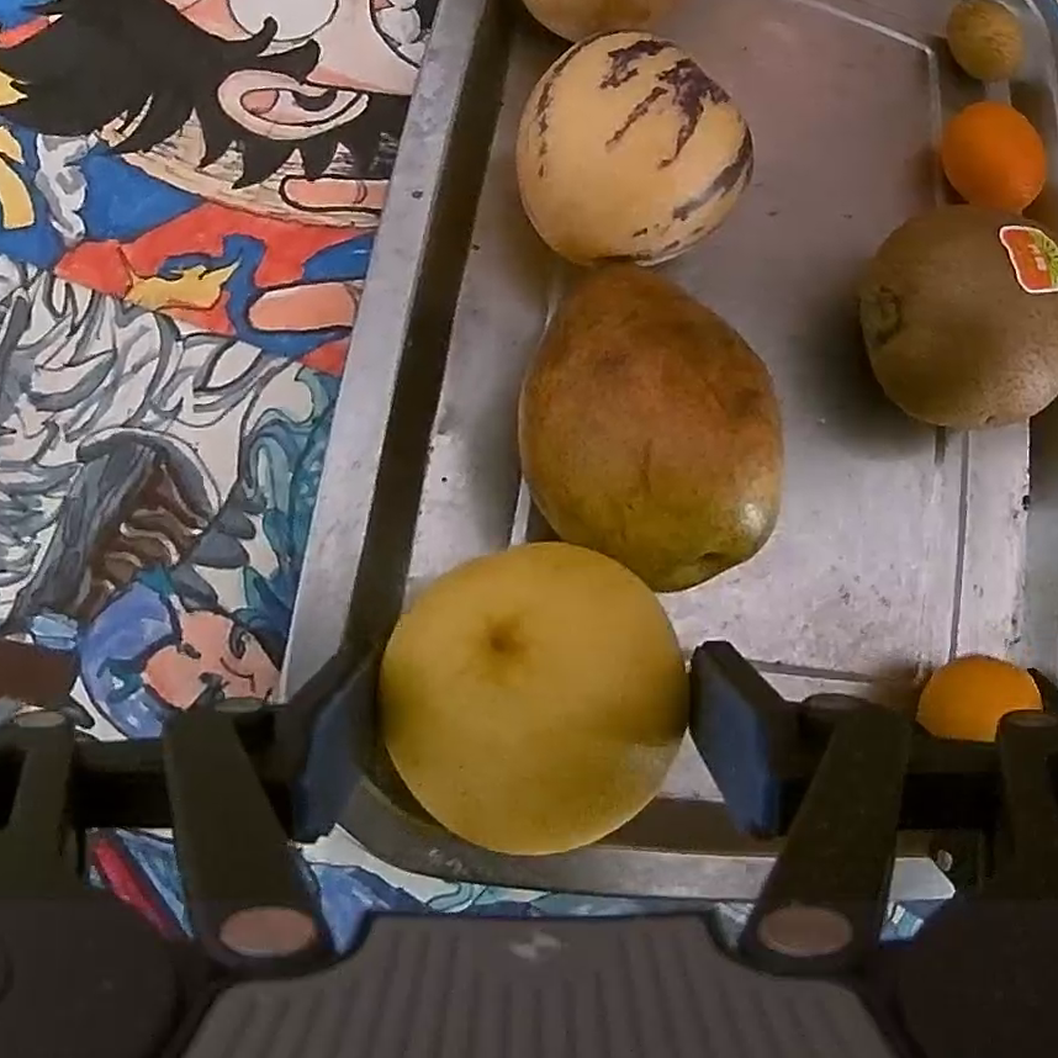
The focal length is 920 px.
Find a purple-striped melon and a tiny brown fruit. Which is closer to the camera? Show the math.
Purple-striped melon: at (635, 151), depth ~ 18.0 cm
Tiny brown fruit: at (985, 33), depth ~ 24.7 cm
Comparison: 18.0 < 24.7
Answer: purple-striped melon
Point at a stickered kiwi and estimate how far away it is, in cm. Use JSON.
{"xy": [973, 317], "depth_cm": 19.4}
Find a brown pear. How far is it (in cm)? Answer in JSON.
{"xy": [645, 428], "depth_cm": 16.3}
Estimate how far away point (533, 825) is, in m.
0.131
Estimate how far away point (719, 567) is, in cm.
17.0
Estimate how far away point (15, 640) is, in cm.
16.1
